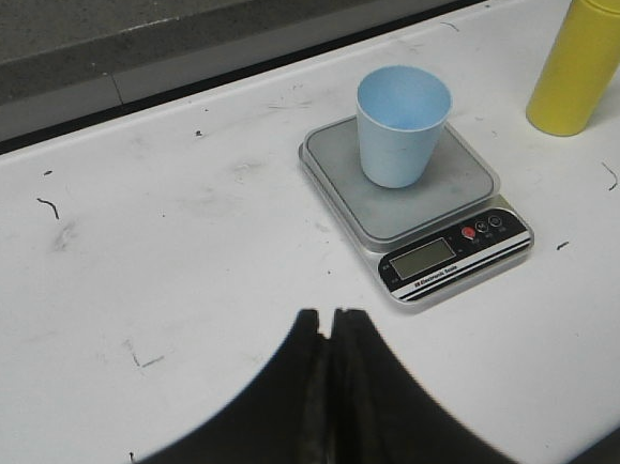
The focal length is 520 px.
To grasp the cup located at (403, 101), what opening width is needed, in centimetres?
It measures about 6.5 cm.
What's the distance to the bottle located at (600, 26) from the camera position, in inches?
Roughly 17.9 in.
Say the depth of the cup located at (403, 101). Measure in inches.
Around 17.7 in.
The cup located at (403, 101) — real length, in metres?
Probably 0.099 m.
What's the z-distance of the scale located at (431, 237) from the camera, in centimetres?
It's 45.2 cm away.
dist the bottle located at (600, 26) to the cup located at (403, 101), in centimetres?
Approximately 18.1 cm.
